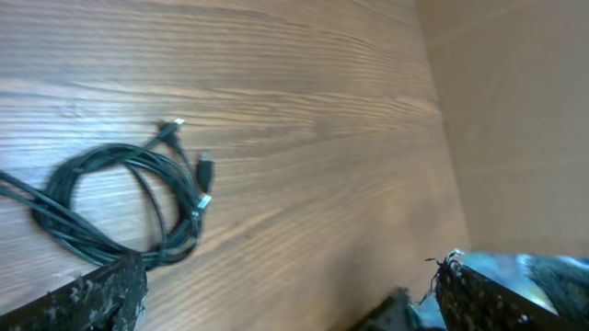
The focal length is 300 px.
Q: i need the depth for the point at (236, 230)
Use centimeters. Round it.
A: 35 cm
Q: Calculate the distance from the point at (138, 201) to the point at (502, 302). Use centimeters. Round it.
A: 29 cm
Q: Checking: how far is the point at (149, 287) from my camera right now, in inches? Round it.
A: 11 in
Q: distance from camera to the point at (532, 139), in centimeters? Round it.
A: 71 cm
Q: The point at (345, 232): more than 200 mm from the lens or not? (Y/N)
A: Y
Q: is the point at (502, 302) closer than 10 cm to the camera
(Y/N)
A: Y
